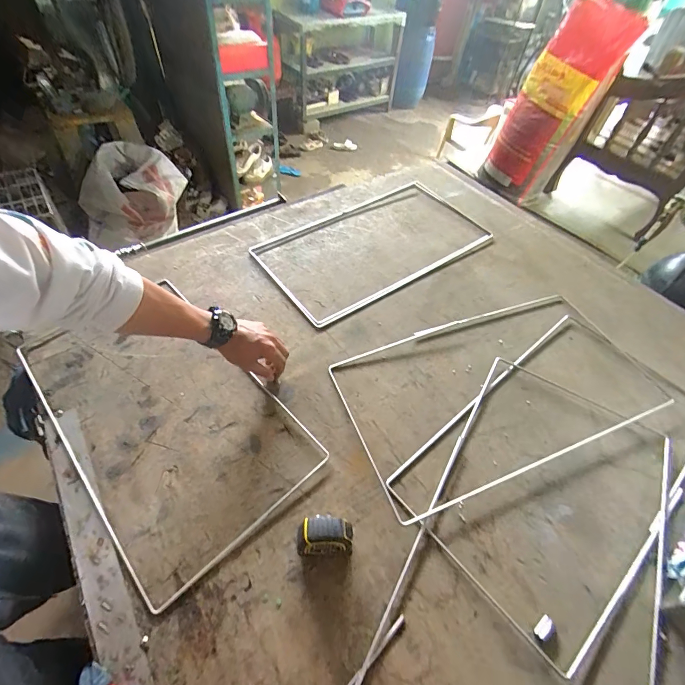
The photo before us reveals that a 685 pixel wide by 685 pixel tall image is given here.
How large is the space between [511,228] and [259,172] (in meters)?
1.747

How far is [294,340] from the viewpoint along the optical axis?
0.736m

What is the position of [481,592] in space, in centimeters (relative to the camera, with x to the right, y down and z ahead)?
(18.1, 32.6, 49.1)

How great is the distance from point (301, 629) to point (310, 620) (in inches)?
0.54

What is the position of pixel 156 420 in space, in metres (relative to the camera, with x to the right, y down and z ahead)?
(-0.310, 0.129, 0.628)

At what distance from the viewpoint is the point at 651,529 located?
551mm

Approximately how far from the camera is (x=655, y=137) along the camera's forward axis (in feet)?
6.776

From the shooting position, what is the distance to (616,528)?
0.552 meters

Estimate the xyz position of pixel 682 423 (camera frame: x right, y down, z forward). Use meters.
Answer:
(0.611, 0.146, 0.676)

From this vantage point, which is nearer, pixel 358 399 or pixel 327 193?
pixel 358 399

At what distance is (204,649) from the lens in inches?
17.66

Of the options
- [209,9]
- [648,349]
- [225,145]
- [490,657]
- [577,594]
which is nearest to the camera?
[490,657]

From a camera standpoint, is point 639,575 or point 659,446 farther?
point 659,446

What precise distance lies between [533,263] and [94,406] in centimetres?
103.7

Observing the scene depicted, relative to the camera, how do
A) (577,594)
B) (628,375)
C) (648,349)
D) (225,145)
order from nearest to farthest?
(577,594)
(628,375)
(648,349)
(225,145)

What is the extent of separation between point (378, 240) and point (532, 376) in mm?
484

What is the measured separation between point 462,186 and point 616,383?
73.3cm

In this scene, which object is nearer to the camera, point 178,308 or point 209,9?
point 178,308

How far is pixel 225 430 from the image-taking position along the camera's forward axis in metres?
0.619

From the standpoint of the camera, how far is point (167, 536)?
52.2 centimetres

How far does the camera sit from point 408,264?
0.903 m

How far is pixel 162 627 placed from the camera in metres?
0.461

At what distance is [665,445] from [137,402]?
898 millimetres
